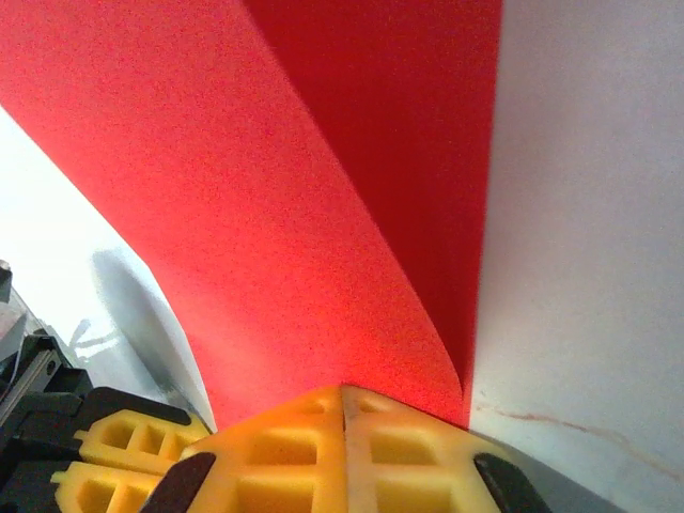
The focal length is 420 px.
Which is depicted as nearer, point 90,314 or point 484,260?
point 484,260

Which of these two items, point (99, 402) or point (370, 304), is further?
point (99, 402)

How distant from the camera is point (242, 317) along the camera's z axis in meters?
0.11

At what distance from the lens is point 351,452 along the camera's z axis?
64 millimetres

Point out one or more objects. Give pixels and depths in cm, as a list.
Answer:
- sheet (268, 214): 7.9 cm

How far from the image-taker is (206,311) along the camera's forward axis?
0.12m

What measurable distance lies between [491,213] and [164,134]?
66 mm

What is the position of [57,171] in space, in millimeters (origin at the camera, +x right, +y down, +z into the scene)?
(-131, -40, 193)

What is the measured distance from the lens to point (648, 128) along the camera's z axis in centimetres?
4.0

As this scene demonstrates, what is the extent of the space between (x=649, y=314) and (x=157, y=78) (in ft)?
0.27

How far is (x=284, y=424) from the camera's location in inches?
2.84

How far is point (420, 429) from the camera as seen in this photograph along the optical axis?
71 mm

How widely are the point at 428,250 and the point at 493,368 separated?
20 millimetres

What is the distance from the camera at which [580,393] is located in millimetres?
55

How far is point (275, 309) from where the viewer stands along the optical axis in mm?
94

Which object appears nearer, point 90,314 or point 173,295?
point 173,295

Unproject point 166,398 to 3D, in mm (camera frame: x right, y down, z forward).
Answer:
(-86, 70, 208)
